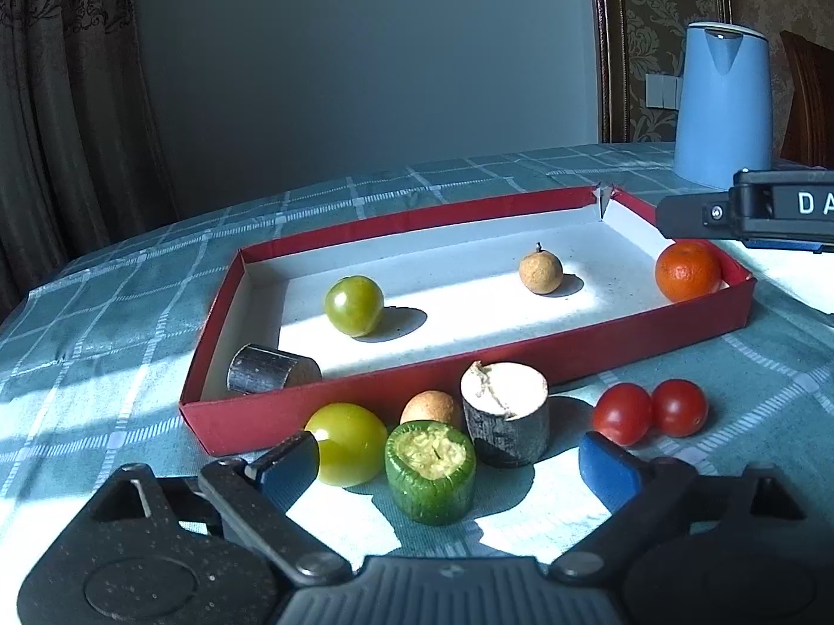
Vertical direction in the photo, the green tomato located at (355,302) to the green cucumber chunk: down.
In camera directions, the blue kettle located at (725,116) must be moved to the cherry tomato located at (623,412) by 281 mm left, 307 mm down and 272 mm back.
In the camera's frame, moving the blue kettle located at (725,116) to where the yellow-green tomato located at (348,433) is takes 389 mm left, 313 mm down and 282 mm back.
direction to move the cherry tomato located at (623,412) to reach the green cucumber chunk, left or right: left
To reach the cherry tomato located at (623,412), the green tomato located at (355,302) would have to move horizontally in the image, toward the right.
